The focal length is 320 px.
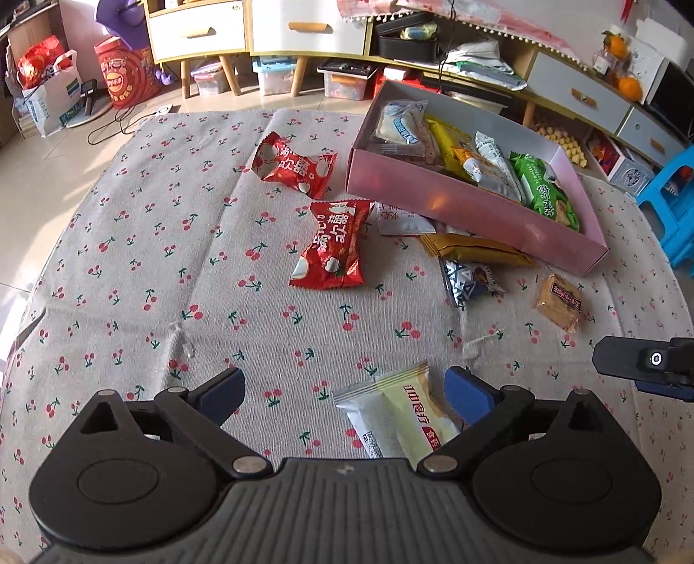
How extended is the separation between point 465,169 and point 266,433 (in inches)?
10.07

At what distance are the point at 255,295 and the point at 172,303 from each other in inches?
2.54

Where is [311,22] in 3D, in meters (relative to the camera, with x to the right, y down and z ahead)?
(-0.098, -0.822, 0.714)

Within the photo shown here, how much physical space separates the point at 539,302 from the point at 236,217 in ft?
0.867

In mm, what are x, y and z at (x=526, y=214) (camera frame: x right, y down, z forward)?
(147, -65, 224)

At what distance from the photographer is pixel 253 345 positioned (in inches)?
7.98

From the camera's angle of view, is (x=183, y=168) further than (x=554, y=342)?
Yes

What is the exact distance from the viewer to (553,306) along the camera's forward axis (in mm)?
223

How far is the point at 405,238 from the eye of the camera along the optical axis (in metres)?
0.257

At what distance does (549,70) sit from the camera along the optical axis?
0.700 meters

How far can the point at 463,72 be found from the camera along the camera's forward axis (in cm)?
78.8

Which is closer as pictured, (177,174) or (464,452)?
(464,452)

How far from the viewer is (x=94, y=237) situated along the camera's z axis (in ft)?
0.777

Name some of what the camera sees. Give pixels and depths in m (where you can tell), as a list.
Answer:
- cloth (129, 260): 0.229 m
- pale yellow-white pack (401, 416): 0.175 m
- pink box (433, 198): 0.242 m
- white pack (401, 216): 0.259 m
- blue stool (669, 203)

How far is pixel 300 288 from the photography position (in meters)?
0.226

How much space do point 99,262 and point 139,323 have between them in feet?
0.285

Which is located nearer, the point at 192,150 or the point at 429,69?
the point at 192,150

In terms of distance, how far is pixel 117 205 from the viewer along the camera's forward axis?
257 millimetres
